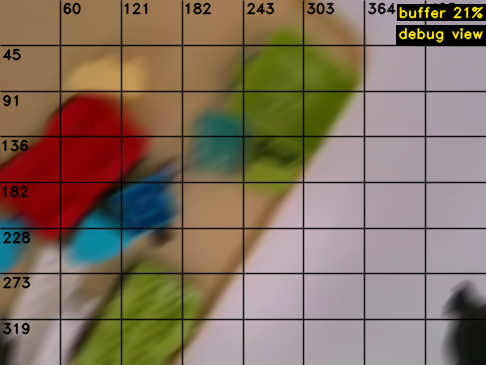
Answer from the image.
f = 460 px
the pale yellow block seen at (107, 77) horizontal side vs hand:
left
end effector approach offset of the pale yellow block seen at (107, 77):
21.0 cm
